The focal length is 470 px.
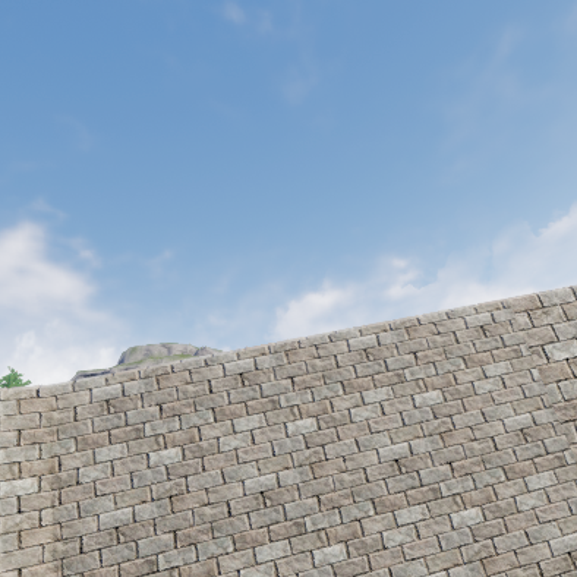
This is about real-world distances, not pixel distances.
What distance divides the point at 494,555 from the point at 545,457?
957 mm

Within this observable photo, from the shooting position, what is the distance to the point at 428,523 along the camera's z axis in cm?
344

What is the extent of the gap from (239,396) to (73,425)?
1.34m

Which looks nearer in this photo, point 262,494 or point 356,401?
point 262,494

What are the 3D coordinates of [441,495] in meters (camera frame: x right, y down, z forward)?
(1.26, 1.71, 3.54)

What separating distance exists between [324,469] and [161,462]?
1.31m

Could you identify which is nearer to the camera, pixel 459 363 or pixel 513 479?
pixel 513 479

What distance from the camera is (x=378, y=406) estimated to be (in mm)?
3929

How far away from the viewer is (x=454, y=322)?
14.2 feet

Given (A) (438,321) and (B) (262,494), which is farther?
(A) (438,321)

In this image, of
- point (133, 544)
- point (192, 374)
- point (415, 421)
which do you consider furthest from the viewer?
point (192, 374)

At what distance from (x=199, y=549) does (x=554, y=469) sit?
2.98 m

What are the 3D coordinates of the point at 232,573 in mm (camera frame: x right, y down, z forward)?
(-422, 2146, 3306)

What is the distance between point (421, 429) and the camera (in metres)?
3.82

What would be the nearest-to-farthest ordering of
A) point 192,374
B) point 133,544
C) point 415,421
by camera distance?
1. point 133,544
2. point 415,421
3. point 192,374

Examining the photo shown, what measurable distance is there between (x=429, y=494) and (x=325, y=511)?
34.1 inches

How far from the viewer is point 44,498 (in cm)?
360

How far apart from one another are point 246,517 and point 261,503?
154 mm

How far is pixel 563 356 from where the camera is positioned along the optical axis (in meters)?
4.14

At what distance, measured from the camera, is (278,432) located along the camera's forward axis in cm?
383

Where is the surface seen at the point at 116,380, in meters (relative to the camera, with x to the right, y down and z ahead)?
(-1.45, 0.81, 4.09)

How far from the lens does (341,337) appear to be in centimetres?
426

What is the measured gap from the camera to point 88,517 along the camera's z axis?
3.53m
